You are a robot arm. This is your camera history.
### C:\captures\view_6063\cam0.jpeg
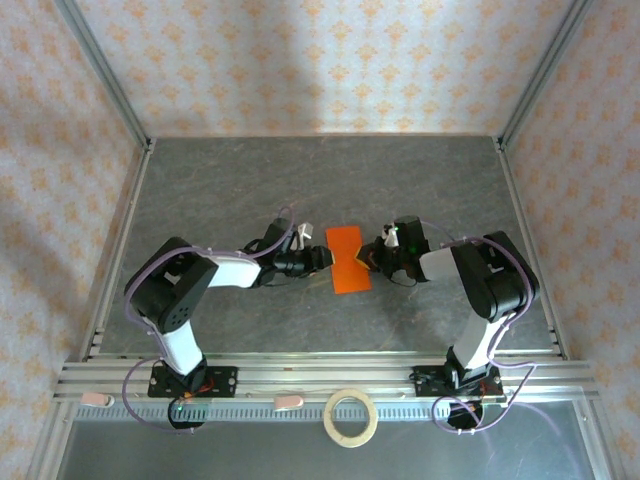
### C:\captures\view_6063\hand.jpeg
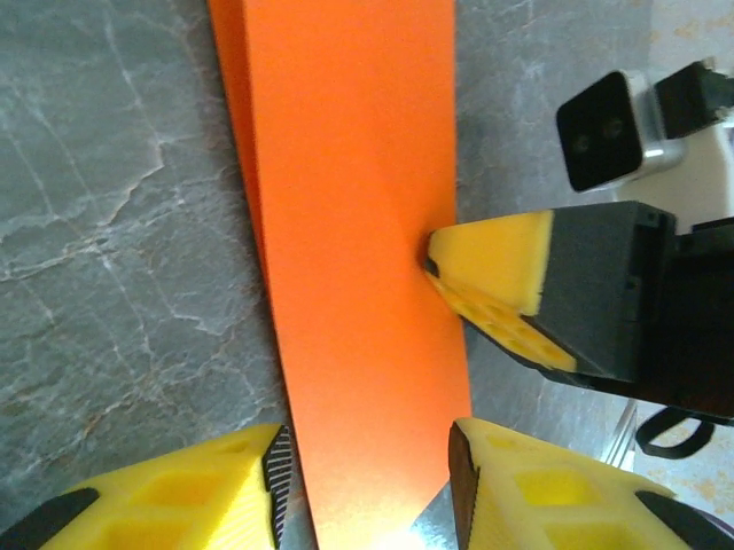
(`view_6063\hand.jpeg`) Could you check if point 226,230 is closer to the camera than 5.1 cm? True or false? false
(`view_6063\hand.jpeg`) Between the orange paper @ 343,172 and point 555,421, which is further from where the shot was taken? point 555,421
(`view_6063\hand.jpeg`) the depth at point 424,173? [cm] about 15.4 cm
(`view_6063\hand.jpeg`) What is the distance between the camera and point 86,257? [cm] about 7.8 cm
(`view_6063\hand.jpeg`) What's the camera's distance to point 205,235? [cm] about 9.6 cm
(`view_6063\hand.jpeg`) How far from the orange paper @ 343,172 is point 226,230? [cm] about 3.9 cm
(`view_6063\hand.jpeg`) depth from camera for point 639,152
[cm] about 17.1 cm
